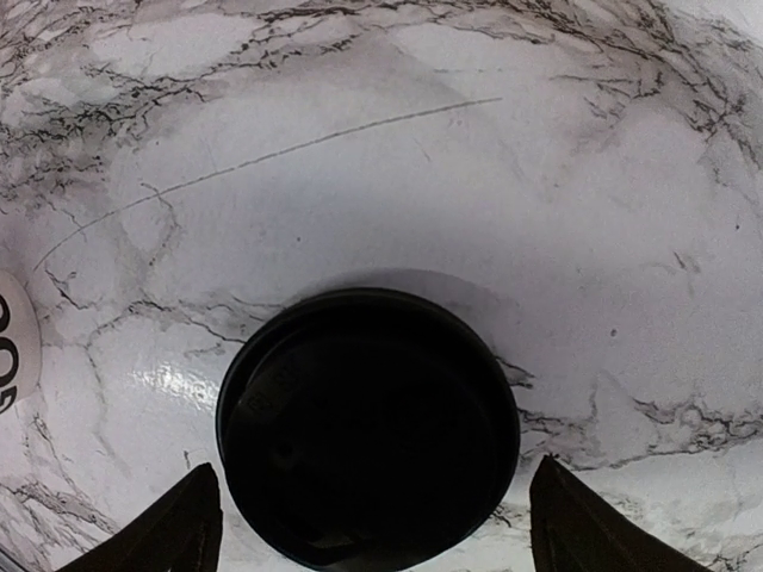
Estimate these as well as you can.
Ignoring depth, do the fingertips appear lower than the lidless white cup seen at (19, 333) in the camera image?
Yes.
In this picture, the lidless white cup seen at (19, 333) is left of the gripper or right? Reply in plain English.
In the photo, the lidless white cup seen at (19, 333) is found to the left of the gripper.
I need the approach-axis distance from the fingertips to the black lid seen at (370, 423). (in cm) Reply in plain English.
Ignoring sideways offset, the black lid seen at (370, 423) is ahead of the fingertips along the tool axis by 1.0 cm.
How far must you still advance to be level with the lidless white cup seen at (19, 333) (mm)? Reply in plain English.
Only counting the approach direction, the lidless white cup seen at (19, 333) is forward of the fingertip plane by 39 mm.
